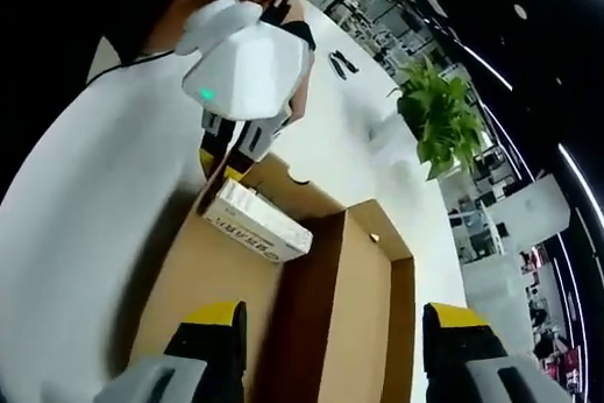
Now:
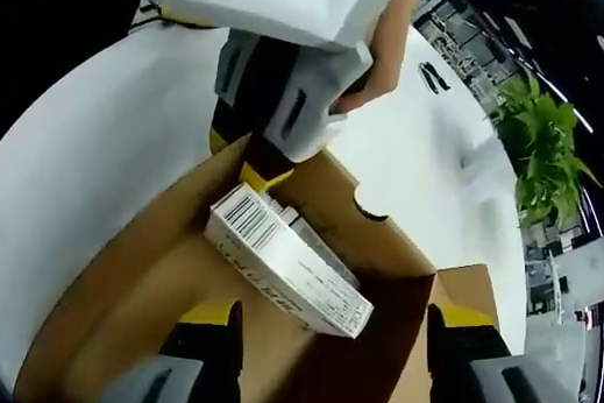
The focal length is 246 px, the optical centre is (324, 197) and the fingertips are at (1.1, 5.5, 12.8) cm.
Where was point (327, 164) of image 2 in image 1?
[271, 158]
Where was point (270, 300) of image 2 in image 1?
[250, 248]
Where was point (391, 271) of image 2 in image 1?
[318, 212]
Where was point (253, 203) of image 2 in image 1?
[237, 187]
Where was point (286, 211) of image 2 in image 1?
[250, 189]
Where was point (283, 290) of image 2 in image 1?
[261, 232]
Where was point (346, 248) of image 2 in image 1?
[288, 205]
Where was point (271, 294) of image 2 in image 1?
[253, 241]
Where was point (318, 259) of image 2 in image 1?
[276, 209]
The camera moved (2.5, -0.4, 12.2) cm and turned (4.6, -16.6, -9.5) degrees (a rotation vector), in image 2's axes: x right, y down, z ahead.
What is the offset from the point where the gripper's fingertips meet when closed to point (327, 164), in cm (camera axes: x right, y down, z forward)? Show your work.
In image 1: (271, 158)
Lens distortion: small
With the camera's turn undone = (271, 158) rotated by (-4.6, 16.6, 9.5) degrees = (348, 176)
Shift in x = 348 − 327 = 21 px
Pixels from centre = 348 − 324 = 24 px
Depth = (focal length × move right − pixels from centre × move ahead) ÷ shift = (246 × 2.5 − 24 × 12.2) ÷ 21 = (615 − 292.8) ÷ 21 = 322.2 ÷ 21 = 15.3 cm
Right of the camera = (x − centre x) × depth ÷ focal length = (327 − 324) × 15.3 ÷ 246 = 0.2 cm
Down from the camera = (y − centre y) × depth ÷ focal length = (164 − 197) × 15.3 ÷ 246 = -2.1 cm
From the fingertips = (right, down, depth) − fingertips = (0.2, -2.1, 15.3) − (1.1, 5.5, 12.8) = (-0.9, -7.6, 2.5) cm
Between the fingers? no
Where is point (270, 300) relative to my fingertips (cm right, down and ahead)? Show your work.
In image 1: (250, 248)
Lens distortion: small
With the camera's turn undone = (250, 248) rotated by (-4.6, 16.6, 9.5) degrees = (314, 259)
Shift in x = 314 − 270 = 44 px
Pixels from centre = 314 − 324 = -10 px
Depth = (focal length × move right − pixels from centre × move ahead) ÷ shift = (246 × 2.5 − (-10) × 12.2) ÷ 44 = (615 − (-122)) ÷ 44 = 737 ÷ 44 = 16.8 cm
Right of the camera ≈ -4.0 cm
Down from the camera ≈ 7.6 cm
From the fingertips = (right, down, depth) − fingertips = (-4.0, 7.6, 16.8) − (1.1, 5.5, 12.8) = (-5.1, 2.1, 4.0) cm
Between the fingers? no
